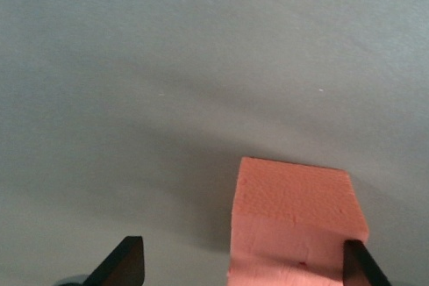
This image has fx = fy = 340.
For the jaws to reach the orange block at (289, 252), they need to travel 21 millimetres to the right, 12 millimetres up and 19 millimetres back.
